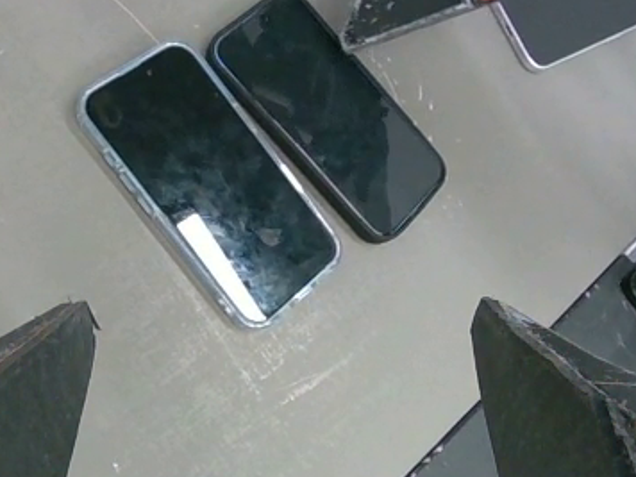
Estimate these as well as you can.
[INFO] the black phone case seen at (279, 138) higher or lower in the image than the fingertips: Higher.
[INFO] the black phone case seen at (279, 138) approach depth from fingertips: 207 mm.
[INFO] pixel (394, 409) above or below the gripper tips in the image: Below.
